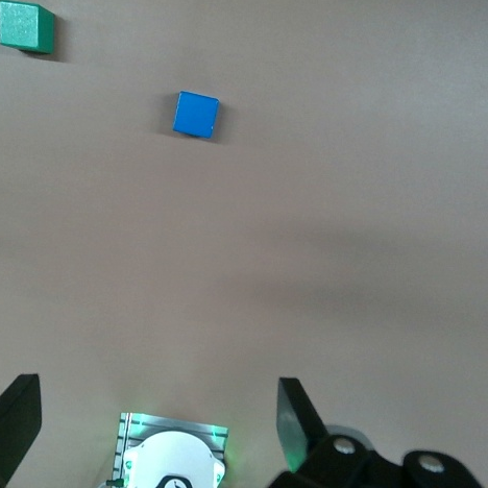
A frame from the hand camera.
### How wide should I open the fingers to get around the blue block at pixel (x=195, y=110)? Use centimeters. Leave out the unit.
5.0

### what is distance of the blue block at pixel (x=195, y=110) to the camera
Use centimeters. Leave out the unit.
50.6

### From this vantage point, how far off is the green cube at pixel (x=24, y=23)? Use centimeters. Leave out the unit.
47.5

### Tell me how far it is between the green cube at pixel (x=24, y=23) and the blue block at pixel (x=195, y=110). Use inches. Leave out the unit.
8.9

